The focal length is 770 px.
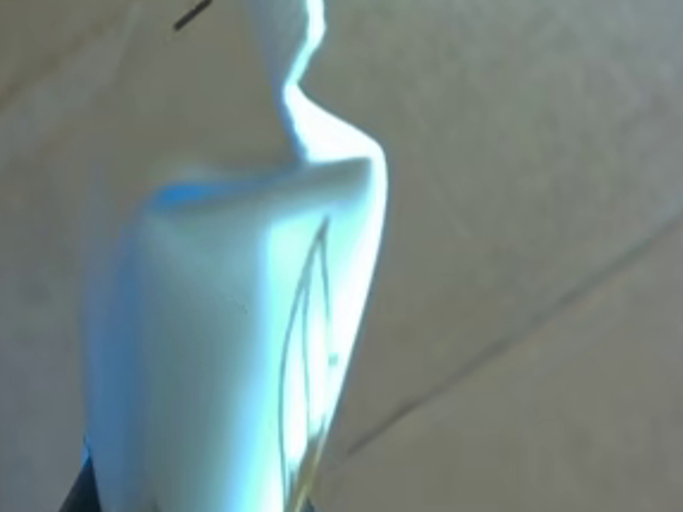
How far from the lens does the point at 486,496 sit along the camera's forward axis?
0.245 m

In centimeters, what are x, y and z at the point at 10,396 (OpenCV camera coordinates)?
(-9.9, 4.3, 22.0)

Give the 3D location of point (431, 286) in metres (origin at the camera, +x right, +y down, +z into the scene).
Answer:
(0.025, 0.009, 0.232)

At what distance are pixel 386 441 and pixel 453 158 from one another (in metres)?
0.085

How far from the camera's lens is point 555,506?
0.817 feet

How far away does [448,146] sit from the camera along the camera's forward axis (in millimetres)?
227

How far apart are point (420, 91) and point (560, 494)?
0.126m

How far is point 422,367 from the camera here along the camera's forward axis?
0.774 feet

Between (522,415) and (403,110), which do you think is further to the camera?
(522,415)

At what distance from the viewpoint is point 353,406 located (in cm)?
23.5

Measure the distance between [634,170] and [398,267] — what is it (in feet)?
0.235

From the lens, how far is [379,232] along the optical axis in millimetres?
227

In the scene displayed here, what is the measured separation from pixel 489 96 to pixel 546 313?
6.5 cm

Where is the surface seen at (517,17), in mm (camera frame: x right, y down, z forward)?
(48, -66, 224)

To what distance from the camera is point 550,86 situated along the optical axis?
0.750 ft

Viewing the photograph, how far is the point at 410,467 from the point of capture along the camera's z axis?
0.789ft

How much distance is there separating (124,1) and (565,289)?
0.492ft

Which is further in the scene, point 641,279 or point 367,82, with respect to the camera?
point 641,279

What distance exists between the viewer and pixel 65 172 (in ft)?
0.691

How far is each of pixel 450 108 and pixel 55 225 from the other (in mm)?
117
